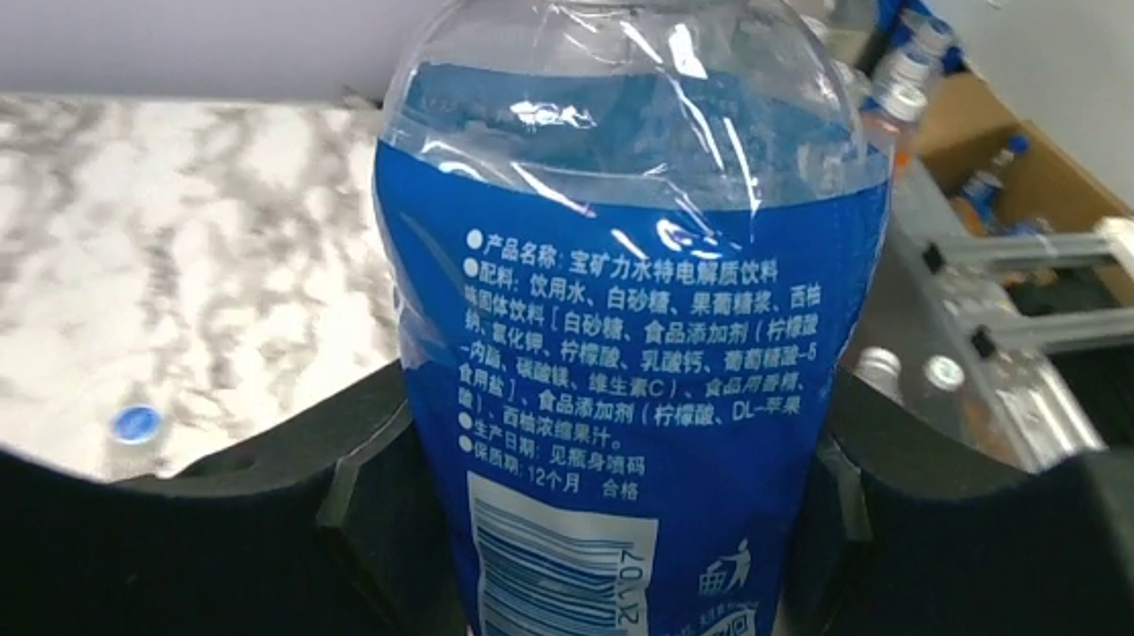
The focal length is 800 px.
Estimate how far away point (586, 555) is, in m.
0.086
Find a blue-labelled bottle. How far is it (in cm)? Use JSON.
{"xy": [633, 190], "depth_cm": 7.6}
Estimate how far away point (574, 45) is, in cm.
8.2
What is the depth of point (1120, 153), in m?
2.099
